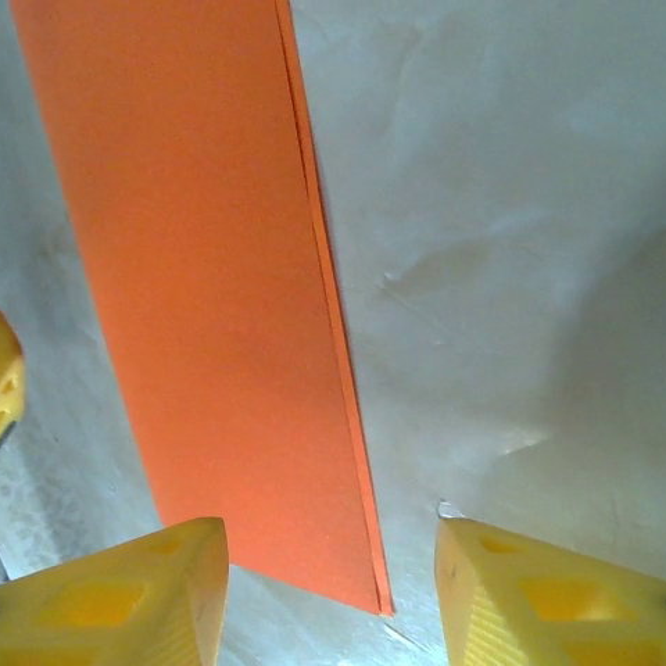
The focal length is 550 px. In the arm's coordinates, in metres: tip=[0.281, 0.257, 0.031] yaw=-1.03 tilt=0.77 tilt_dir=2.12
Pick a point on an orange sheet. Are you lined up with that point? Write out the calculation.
Orange sheet: at (172, 107)
Going straight down, the gripper lands at: (406, 485)
Error right in the picture ≈ -0.065 m
Error up in the picture ≈ 0.066 m
Picture right, in the arm's axes = (cos(yaw), sin(yaw)) = (cos(-1.03), sin(-1.03)) = (0.515, -0.857)
Picture up, in the arm's axes = (-sin(yaw), cos(yaw)) = (0.857, 0.515)
Move = error right * picture right + error up * picture up = -0.065 * (0.515, -0.857) + 0.066 * (0.857, 0.515) = (0.023, 0.090) m
Goal = tip + move = (0.281, 0.257) + (0.023, 0.090) = (0.304, 0.347) m
Length of the move = sqrt(0.023^2 + 0.090^2) = 0.093 m
Lined up (within 0.02 m)? 0.093 >= 0.02, so no
